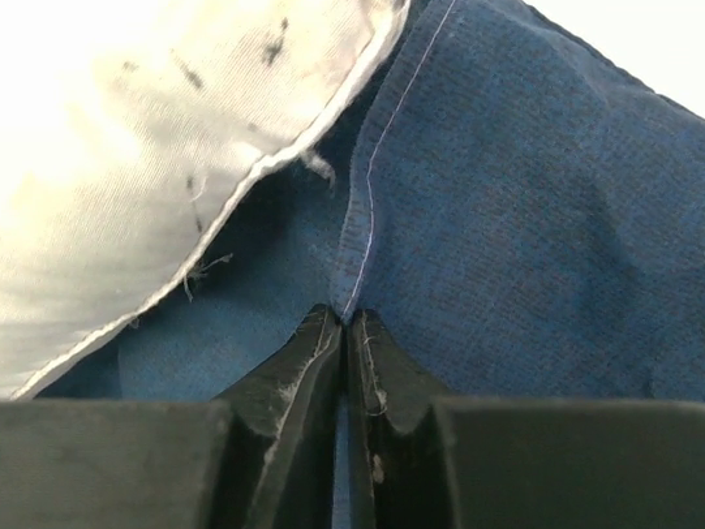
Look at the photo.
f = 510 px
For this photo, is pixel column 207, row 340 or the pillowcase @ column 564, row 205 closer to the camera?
pillowcase @ column 564, row 205

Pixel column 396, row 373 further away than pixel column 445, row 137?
no

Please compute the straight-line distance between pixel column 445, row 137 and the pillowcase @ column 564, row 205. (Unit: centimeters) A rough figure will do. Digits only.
4

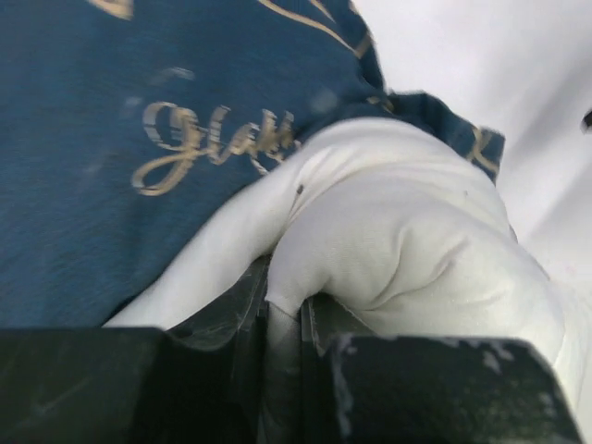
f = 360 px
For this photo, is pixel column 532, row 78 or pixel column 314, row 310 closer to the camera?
pixel column 314, row 310

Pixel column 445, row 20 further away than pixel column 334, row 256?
yes

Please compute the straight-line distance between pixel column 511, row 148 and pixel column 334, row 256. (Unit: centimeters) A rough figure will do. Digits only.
34

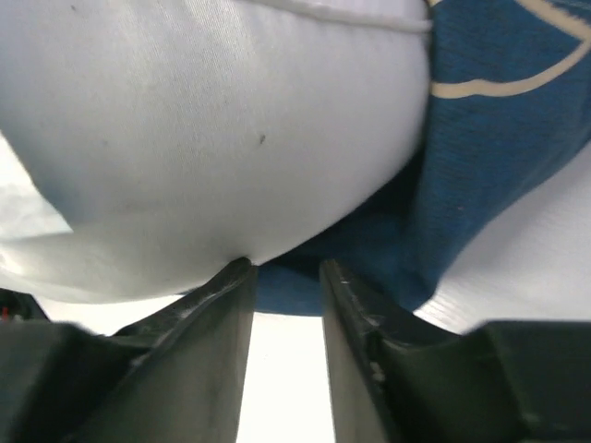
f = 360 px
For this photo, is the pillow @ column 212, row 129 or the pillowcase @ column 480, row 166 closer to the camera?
pillow

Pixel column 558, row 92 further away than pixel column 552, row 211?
no

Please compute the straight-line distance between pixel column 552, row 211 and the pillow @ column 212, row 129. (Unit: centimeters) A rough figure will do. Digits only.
20

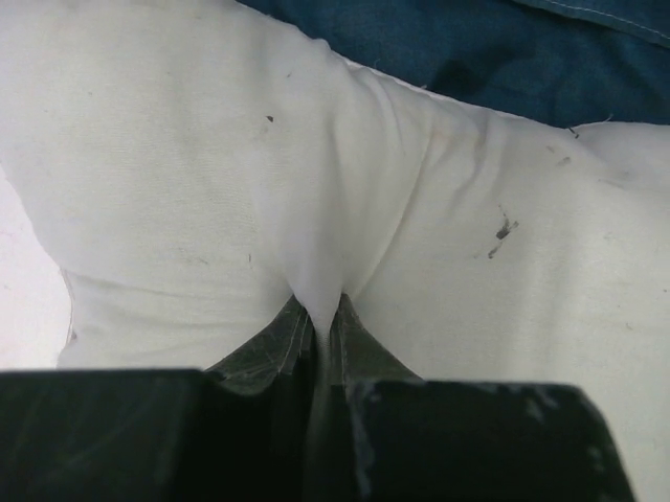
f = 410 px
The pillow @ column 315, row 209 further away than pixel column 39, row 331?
no

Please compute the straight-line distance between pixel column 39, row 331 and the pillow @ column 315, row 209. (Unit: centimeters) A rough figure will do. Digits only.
21

